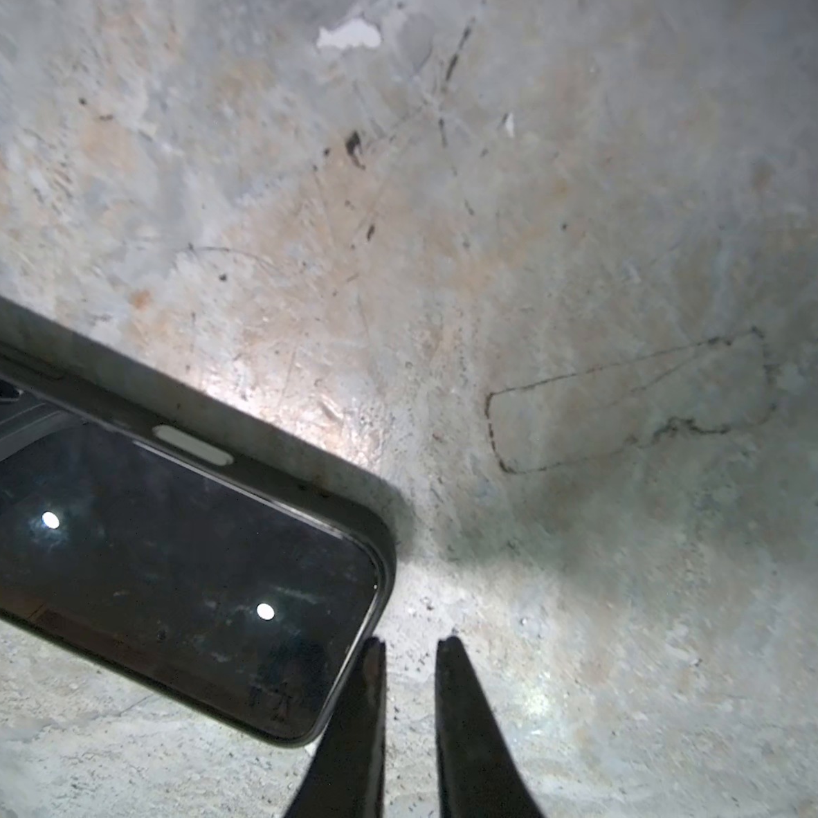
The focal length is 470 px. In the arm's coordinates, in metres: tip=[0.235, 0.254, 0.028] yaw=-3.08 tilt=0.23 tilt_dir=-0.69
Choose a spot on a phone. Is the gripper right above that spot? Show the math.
Phone: pixel (13, 484)
Going straight down, the gripper lands at: (404, 658)
Gap right in the image ≈ -0.102 m
Gap up in the image ≈ 0.021 m
Image right, in the arm's axes = (cos(yaw), sin(yaw)) = (cos(-3.08), sin(-3.08)) = (-0.998, -0.062)
Image up, in the arm's axes = (-sin(yaw), cos(yaw)) = (0.062, -0.998)
Move = gap right · image right + gap up · image up = -0.102 · (-0.998, -0.062) + 0.021 · (0.062, -0.998) = (0.103, -0.015) m
New position = tip + move = (0.235, 0.254) + (0.103, -0.015) = (0.338, 0.239) m
Distance to move = √(0.103² + (-0.015)²) = 0.104 m
Lined up (within 0.02 m)? 0.104 ≥ 0.02, so no
